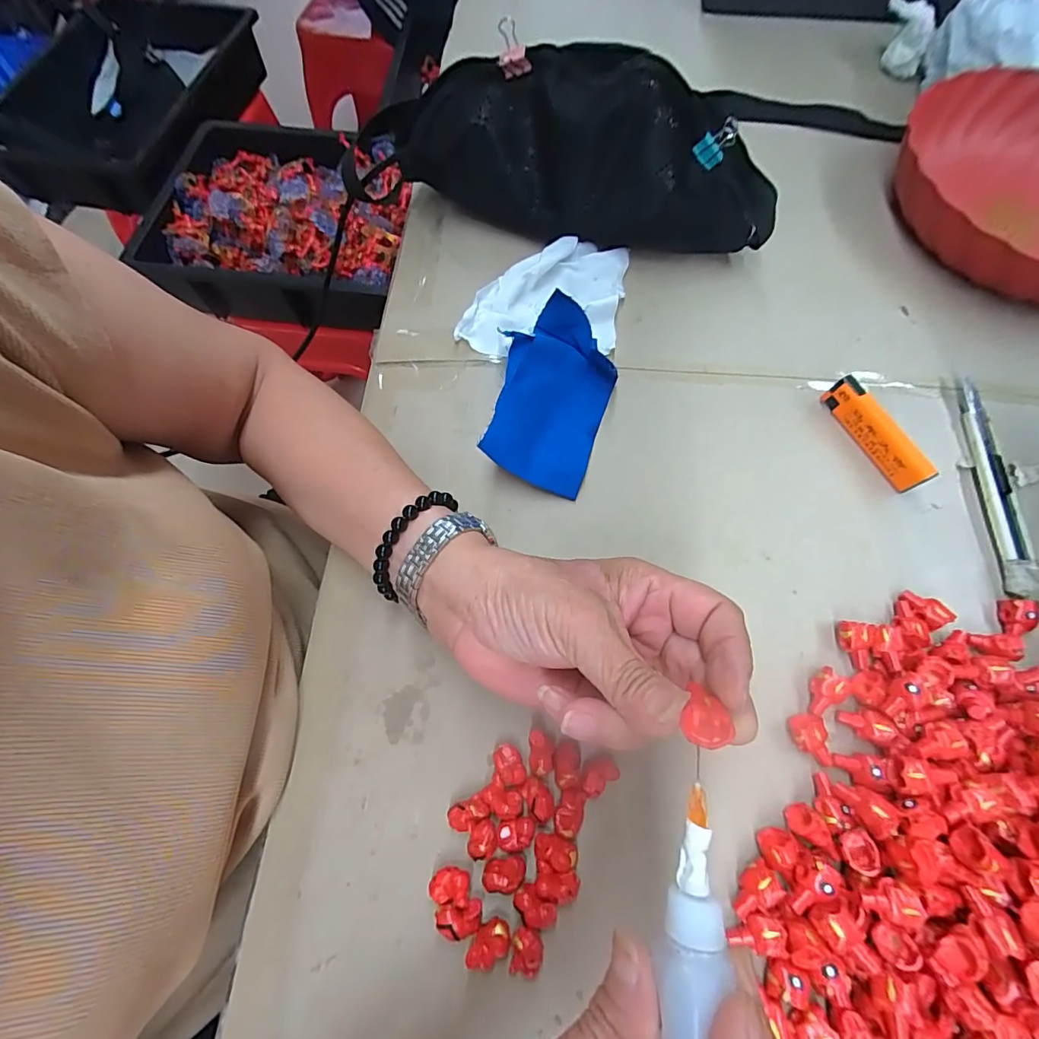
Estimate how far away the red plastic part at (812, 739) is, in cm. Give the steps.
Endpoints: (819, 716), (819, 764)
Real size ≈ 2.5 cm
Size in pixels = 764 - 716 = 48 px
Focal length ≈ 480 px
Distance = focal length × real size / size in pixels = 480 × 2.5 / 48 = 25.0 cm
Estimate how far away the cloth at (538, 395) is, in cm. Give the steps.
Endpoints: (579, 306), (521, 480)
Real size ≈ 11.8 cm
Size in pixels = √((579 - 521)² + (480 - 306)²) = 183 px
Distance = focal length × real size / size in pixels = 480 × 11.8 / 183 = 31.0 cm
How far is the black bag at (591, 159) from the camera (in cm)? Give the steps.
Endpoints: (425, 90), (901, 139)
Real size ≈ 35.7 cm
Size in pixels = √((901 - 425)² + (139 - 90)²) = 479 px
Distance = focal length × real size / size in pixels = 480 × 35.7 / 479 = 35.8 cm
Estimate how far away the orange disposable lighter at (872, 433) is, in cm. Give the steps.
Endpoints: (834, 383), (919, 485)
Real size ≈ 8.6 cm
Size in pixels = √((919 - 834)² + (485 - 383)²) = 133 px
Distance = focal length × real size / size in pixels = 480 × 8.6 / 133 = 31.0 cm
